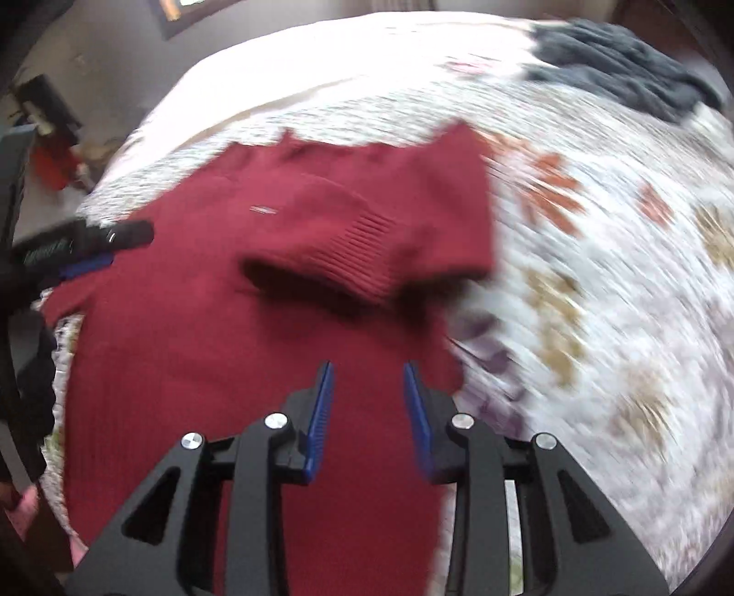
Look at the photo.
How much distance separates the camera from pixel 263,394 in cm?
approximately 18.2 cm
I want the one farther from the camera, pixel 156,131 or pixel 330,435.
pixel 156,131
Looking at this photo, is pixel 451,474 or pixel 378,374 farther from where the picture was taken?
pixel 378,374
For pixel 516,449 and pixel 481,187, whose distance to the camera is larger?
pixel 481,187
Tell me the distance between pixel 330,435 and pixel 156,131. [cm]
approximately 93.8 cm
